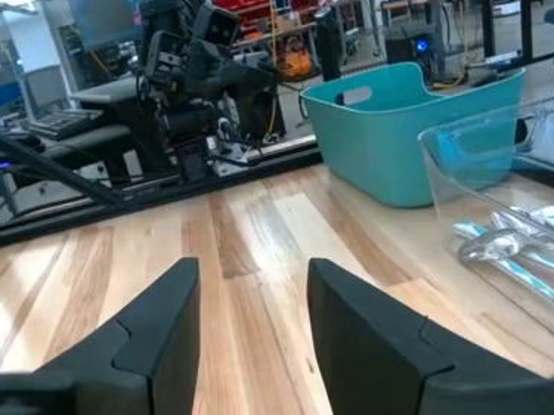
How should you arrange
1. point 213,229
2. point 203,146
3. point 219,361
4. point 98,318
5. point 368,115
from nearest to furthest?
point 219,361 → point 98,318 → point 368,115 → point 213,229 → point 203,146

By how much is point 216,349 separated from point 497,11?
499.9 cm

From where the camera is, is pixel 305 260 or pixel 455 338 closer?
pixel 455 338

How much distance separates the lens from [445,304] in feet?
1.285

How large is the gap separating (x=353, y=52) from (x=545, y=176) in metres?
4.973

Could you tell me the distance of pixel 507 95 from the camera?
0.524 m

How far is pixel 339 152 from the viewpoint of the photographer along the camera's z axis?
0.635 m

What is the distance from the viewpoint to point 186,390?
0.283 feet

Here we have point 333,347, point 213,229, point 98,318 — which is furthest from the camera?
point 213,229

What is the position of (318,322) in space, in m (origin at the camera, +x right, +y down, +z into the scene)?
(0.008, 0.023, 0.098)

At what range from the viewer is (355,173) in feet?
2.026

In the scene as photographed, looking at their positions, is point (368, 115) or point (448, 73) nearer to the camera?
point (368, 115)

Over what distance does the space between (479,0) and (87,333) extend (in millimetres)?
4966

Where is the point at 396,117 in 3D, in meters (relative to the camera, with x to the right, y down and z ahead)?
(0.118, -0.091, 0.501)

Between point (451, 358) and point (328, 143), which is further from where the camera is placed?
point (328, 143)

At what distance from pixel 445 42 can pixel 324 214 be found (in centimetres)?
484.1

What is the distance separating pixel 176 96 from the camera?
0.682 metres

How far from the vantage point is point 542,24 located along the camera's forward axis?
4394mm

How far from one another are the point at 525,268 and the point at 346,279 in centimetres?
36.2

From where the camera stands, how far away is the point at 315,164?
77.9cm

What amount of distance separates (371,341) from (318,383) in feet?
0.919

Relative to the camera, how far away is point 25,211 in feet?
2.604

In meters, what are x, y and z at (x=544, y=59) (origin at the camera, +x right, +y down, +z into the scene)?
(2.236, -1.253, 4.347)
